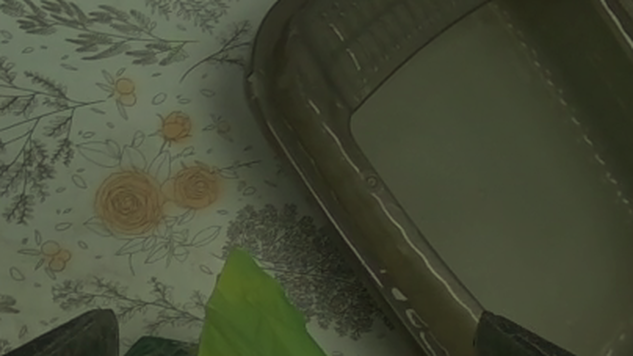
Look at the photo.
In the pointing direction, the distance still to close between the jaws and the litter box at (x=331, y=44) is 21 centimeters.
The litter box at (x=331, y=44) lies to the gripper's right.
